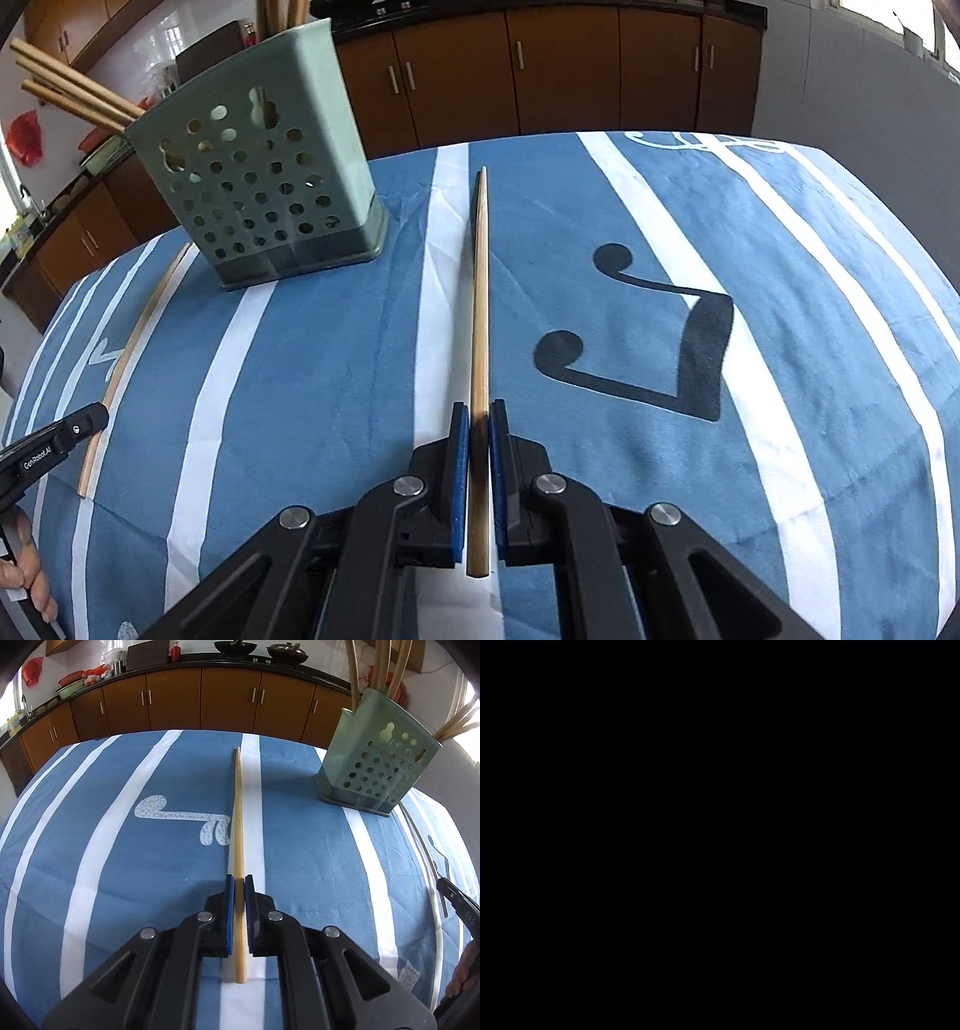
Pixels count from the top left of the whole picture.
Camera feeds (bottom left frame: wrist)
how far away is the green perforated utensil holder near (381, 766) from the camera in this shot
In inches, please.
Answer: Its depth is about 5.7 inches.
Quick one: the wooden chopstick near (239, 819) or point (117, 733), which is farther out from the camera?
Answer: Point (117, 733) is the farther one.
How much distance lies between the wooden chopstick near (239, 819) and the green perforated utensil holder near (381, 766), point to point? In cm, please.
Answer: Roughly 16.5 centimeters in a straight line.
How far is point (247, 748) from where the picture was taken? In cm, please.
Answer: 24.7 centimeters from the camera.
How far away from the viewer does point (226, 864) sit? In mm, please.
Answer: 137 millimeters or so.
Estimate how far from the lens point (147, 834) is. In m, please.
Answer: 0.144 meters from the camera.
